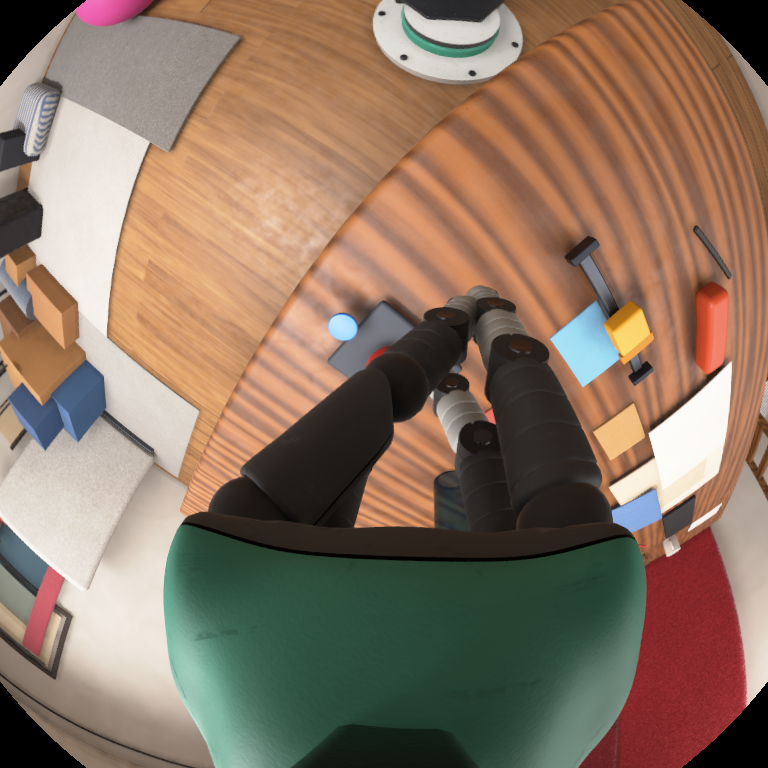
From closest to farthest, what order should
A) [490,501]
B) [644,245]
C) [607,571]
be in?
[607,571], [490,501], [644,245]

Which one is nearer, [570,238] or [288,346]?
[570,238]

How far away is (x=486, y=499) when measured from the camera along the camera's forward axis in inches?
3.15

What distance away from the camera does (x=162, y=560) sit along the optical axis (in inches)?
67.90

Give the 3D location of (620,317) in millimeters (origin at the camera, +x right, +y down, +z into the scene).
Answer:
(266, -75, 248)

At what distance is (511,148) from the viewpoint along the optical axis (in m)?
0.198

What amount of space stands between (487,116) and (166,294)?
4.891 feet

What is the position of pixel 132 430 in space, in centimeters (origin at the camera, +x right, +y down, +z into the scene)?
(-218.0, 40.3, 185.7)

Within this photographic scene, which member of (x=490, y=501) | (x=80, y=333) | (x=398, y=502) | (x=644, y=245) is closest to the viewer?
(x=490, y=501)

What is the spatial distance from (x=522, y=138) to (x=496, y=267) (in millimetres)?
144

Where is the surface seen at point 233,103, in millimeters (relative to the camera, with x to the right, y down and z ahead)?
(-542, -1010, 602)

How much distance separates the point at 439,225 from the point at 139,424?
8.488ft

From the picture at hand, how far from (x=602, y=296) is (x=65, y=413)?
2.649m

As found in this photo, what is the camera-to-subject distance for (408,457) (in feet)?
1.566

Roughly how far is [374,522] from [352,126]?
1.171 m

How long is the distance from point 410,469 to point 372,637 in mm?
494

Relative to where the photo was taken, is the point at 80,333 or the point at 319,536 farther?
the point at 80,333

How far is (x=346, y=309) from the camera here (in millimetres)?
325

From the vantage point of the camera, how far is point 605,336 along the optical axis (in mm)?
303

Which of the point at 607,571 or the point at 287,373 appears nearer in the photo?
the point at 607,571

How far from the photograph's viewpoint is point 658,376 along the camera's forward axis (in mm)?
328

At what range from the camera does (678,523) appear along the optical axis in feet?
2.265

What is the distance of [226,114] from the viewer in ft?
2.061
